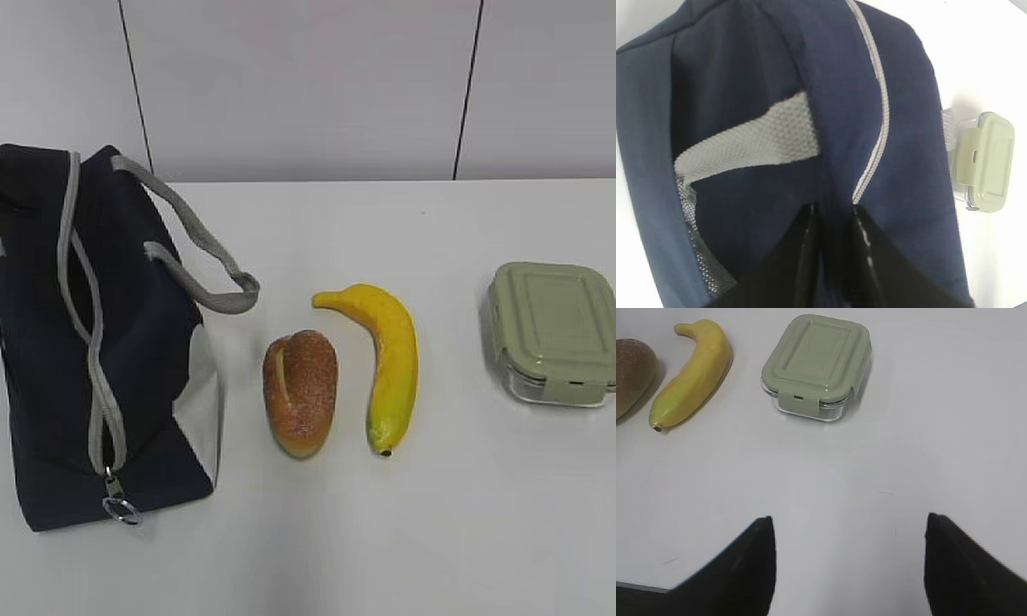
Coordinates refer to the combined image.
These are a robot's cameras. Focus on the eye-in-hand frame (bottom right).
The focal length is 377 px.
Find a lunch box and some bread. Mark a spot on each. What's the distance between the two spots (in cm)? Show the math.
Lunch box: pixel (815, 358), depth ≈ 43.2 cm
Bread: pixel (625, 373), depth ≈ 41.4 cm
Gap across the image ≈ 20.5 cm
Depth gap = 43.2 − 41.4 = 1.8 cm
Distance = √(gap across the image² + depth gap²) = √(20.5² + 1.8²) = 20.6 cm
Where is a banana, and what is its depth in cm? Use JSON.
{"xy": [691, 370], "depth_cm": 44.1}
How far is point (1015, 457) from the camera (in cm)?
43.3
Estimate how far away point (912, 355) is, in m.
0.529
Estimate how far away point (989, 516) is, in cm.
38.8
